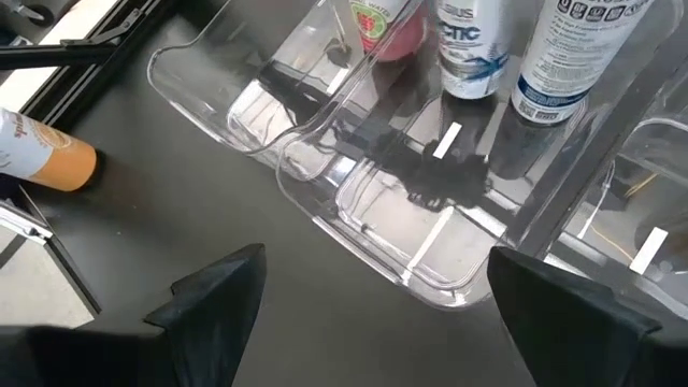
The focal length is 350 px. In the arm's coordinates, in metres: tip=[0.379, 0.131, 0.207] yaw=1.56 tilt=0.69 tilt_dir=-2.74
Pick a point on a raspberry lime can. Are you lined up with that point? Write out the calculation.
Raspberry lime can: at (378, 22)
Where the gripper would land if lowered straight down: (433, 276)
Gap right in the picture: about -0.028 m
Gap up in the picture: about 0.222 m
Picture right, in the arm's axes = (cos(yaw), sin(yaw)) = (cos(1.56), sin(1.56)) = (0.011, 1.000)
Picture up, in the arm's axes = (-sin(yaw), cos(yaw)) = (-1.000, 0.011)
Move = gap right * picture right + gap up * picture up = -0.028 * (0.011, 1.000) + 0.222 * (-1.000, 0.011) = (-0.222, -0.026) m
Goal = tip + move = (0.379, 0.131) + (-0.222, -0.026) = (0.157, 0.105) m
Length of the move = sqrt((-0.222)^2 + (-0.026)^2) = 0.224 m
Lined up (within 0.02 m)? 0.224 >= 0.02, so no
